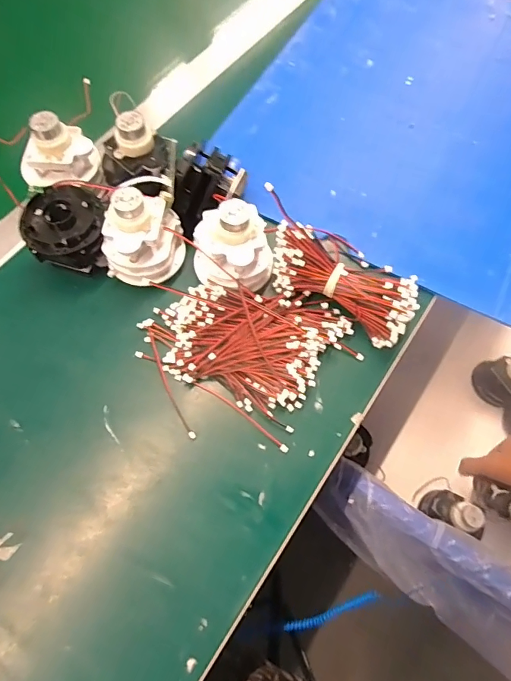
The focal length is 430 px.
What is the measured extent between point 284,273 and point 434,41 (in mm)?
412

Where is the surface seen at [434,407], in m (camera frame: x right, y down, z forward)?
(0.267, 0.099, 0.662)

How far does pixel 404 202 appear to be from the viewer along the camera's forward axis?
1.448 feet

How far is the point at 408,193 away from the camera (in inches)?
17.57

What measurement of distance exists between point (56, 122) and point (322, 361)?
0.30 metres

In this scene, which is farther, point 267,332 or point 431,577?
point 431,577

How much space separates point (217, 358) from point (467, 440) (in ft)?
1.57

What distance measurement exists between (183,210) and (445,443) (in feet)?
1.70

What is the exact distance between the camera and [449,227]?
17.13 inches

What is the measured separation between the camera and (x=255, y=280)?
0.37 meters

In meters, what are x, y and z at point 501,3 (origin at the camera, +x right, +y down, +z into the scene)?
(0.321, -0.444, 0.570)

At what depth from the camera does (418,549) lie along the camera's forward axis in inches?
20.34

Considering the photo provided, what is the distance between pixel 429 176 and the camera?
45.4 centimetres

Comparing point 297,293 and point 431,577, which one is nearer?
point 297,293

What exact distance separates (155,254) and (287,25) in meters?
0.39

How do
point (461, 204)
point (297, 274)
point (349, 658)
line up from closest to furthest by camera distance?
point (297, 274) < point (461, 204) < point (349, 658)

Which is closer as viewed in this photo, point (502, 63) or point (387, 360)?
point (387, 360)

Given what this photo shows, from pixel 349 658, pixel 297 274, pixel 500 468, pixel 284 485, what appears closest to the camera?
pixel 284 485

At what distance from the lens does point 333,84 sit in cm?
50.2

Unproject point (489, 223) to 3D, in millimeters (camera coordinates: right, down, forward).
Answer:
(234, -119, 440)

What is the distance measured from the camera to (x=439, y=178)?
1.492 ft

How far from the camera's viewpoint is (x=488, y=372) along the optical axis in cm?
65.7

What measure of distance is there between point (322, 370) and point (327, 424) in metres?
0.05
